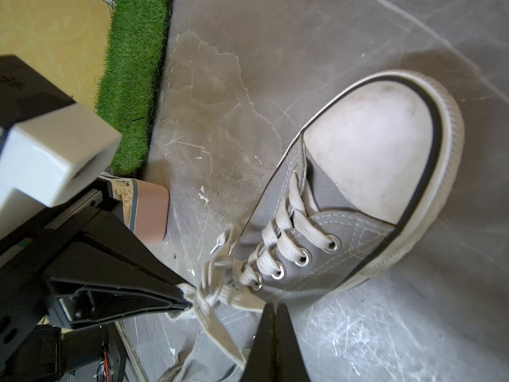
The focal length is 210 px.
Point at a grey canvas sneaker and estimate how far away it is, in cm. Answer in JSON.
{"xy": [354, 196], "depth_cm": 10.1}
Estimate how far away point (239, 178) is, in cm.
22.1
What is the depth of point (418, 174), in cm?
9.1
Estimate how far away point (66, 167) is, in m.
0.079
